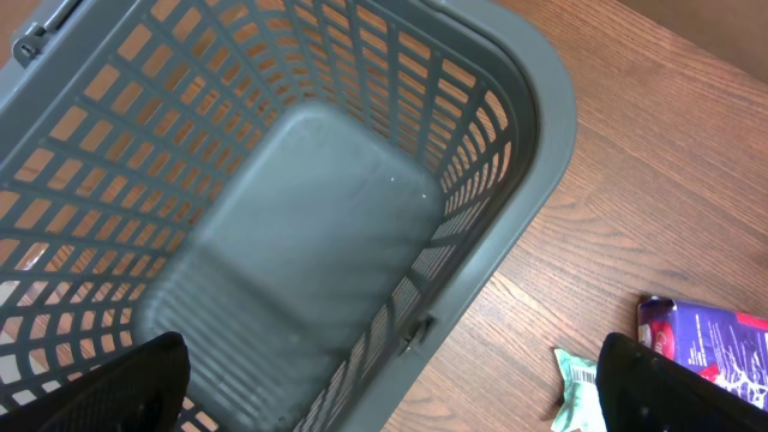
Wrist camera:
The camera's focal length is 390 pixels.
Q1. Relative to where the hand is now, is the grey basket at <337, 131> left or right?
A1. Easy: left.

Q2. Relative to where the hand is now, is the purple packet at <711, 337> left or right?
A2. Easy: right.

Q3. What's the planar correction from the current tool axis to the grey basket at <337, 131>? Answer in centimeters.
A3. The alignment correction needed for the grey basket at <337, 131> in the gripper's frame is 5.9 centimeters left and 4.2 centimeters down.

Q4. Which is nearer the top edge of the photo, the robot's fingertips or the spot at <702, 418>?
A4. The robot's fingertips are nearer the top of the photo than the spot at <702, 418>.

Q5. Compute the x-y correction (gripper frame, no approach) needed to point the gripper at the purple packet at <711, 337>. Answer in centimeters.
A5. It's 32.0 centimeters right and 20.1 centimeters down in the gripper's frame.

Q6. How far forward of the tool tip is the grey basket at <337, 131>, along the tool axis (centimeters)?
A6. I'd say 40.1 centimeters.

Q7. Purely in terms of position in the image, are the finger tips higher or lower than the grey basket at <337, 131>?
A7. In the image, the finger tips appear lower than the grey basket at <337, 131>.

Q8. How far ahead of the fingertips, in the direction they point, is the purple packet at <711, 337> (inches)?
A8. Estimated 8.6 inches.

